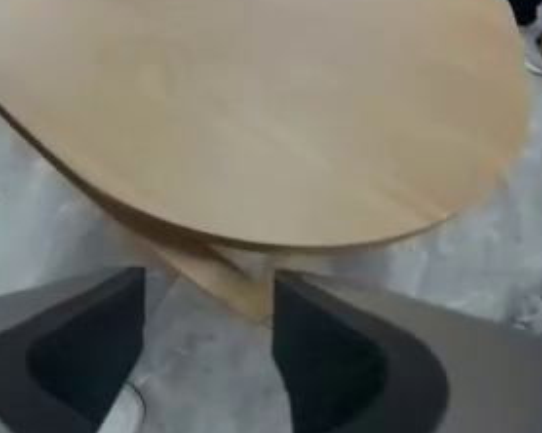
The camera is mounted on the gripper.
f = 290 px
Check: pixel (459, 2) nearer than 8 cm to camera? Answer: no
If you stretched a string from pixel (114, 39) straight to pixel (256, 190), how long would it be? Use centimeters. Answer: 13.0 cm
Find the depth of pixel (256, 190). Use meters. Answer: 0.115 m
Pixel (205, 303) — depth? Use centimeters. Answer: 51.8 cm
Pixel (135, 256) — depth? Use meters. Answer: 0.528 m
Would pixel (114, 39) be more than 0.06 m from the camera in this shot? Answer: yes
